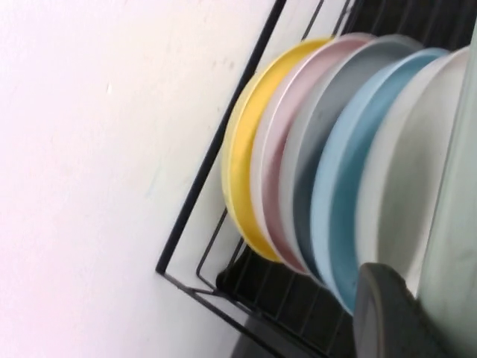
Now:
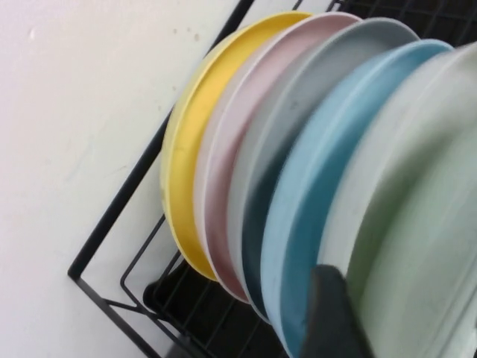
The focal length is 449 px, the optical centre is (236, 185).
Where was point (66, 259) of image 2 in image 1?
[152, 258]
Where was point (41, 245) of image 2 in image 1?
[133, 250]
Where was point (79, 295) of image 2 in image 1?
[165, 287]
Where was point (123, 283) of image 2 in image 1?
[198, 274]
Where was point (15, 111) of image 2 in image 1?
[104, 148]
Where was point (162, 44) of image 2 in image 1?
[206, 75]
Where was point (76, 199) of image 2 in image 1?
[154, 210]
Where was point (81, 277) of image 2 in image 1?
[166, 272]
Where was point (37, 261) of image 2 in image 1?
[131, 262]
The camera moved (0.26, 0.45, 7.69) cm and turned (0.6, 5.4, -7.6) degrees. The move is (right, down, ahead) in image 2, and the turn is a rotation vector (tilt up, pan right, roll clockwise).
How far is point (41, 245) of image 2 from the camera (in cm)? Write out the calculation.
Same point in image 1: (133, 250)
Lens distortion: small
Corrected for the turn = (133, 250) rotated by (-0.6, -5.4, 7.6) degrees = (79, 239)
Disparity in x = 79 − 41 = 38 px
Pixels from centre = 79 − 236 = -157 px
Depth = (focal length × move right − pixels from centre × move ahead) / disparity = (449 × 0.26 − (-157) × 7.69) / 38 = (116.74 − (-1207.33)) / 38 = 1324.07 / 38 = 34.8 cm
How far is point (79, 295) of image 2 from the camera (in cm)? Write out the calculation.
Same point in image 1: (165, 287)
Lens distortion: small
Corrected for the turn = (165, 287) rotated by (-0.6, -5.4, 7.6) degrees = (107, 281)
Disparity in x = 107 − 79 = 28 px
Pixels from centre = 107 − 236 = -129 px
Depth = (focal length × move right − pixels from centre × move ahead) / disparity = (449 × 0.26 − (-129) × 7.69) / 28 = (116.74 − (-992.01)) / 28 = 1108.75 / 28 = 39.6 cm
